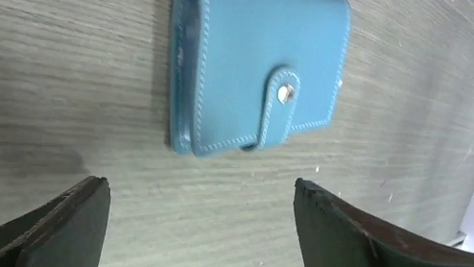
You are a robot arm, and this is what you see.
measured fingertip distance to the card holder near (258, 51) (cm): 6.7
